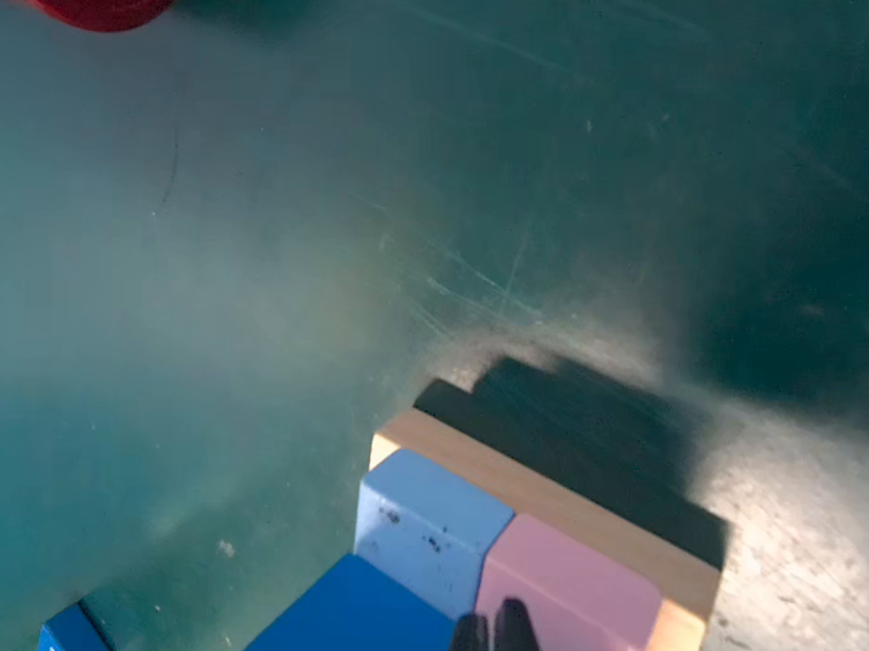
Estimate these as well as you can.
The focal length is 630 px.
What horizontal direction, left or right, takes the light blue block at (434, 522) to the pink block at (589, 599) in this picture?
right
Given a maximum jaw aperture of 6 centimetres, is the light blue block at (434, 522) narrow enough to be grasped between the jaws? True or false?
true
